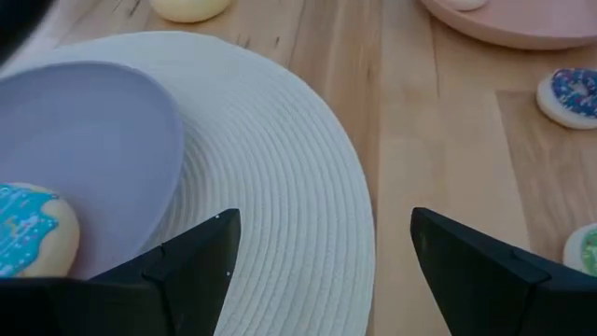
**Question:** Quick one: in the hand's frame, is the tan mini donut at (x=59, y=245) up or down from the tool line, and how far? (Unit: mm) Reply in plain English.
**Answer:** The up/down move of the end effector in its own frame that lines it up with the tan mini donut at (x=59, y=245) is 32 millimetres down.

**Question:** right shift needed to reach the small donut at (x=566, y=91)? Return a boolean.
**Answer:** true

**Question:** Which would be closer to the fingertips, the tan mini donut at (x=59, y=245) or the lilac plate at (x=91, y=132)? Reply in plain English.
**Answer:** For the tan mini donut at (x=59, y=245) versus the lilac plate at (x=91, y=132), the item nearer the tool tip is the tan mini donut.

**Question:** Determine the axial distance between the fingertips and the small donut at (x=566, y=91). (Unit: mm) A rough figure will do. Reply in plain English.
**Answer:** Ignoring sideways offset, the small donut at (x=566, y=91) is ahead of the fingertips along the tool axis by 114 millimetres.

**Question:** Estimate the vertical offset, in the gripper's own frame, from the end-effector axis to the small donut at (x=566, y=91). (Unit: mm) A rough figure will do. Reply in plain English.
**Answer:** To line the gripper up with the small donut at (x=566, y=91) in its own frame, it must move 36 millimetres up.

